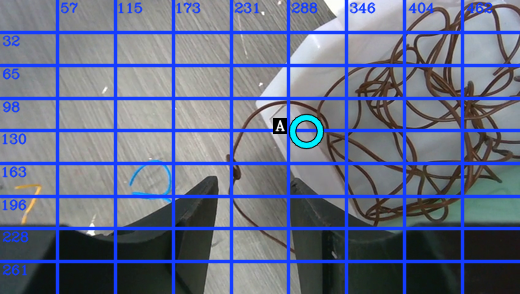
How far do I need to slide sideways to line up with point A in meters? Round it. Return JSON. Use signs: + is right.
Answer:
{"right_m": 0.03}
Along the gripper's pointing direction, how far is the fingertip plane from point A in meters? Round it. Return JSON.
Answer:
{"estimate_m": 0.02}
